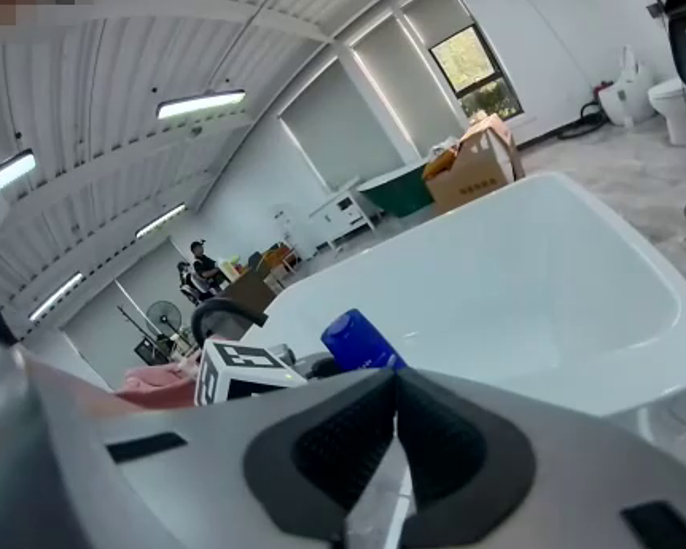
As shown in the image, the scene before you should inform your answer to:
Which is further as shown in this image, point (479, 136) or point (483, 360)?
point (479, 136)

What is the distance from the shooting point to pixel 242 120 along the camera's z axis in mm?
3650

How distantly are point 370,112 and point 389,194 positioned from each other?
136.5 centimetres

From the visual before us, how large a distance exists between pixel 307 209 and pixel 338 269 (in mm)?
3770

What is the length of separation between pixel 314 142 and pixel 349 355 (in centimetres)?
437.6

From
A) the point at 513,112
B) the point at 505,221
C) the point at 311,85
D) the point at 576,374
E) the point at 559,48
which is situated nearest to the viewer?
the point at 576,374

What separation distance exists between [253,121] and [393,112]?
2479 mm

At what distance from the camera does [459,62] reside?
2.247 m

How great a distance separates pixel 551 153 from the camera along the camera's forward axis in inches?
69.63

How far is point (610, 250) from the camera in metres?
0.263

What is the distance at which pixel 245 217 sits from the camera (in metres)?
5.559

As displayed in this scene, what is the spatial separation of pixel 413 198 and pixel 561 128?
2279 mm

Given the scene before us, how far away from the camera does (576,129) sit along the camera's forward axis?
67.57 inches

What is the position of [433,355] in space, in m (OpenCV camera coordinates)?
(0.377, 0.359, 0.965)

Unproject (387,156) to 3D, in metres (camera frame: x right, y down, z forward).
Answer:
(0.643, -1.848, 3.446)

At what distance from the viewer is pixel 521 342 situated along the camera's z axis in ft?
2.166

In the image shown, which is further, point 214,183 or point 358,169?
point 214,183

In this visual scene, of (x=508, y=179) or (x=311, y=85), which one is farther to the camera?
(x=311, y=85)

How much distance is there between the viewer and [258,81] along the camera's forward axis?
3.006m

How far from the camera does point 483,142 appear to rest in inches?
59.08

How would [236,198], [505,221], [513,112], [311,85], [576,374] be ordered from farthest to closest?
[236,198] → [311,85] → [513,112] → [505,221] → [576,374]

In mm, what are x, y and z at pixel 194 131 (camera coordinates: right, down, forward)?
(-1992, -1751, 2675)

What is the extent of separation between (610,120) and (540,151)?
96.2 centimetres
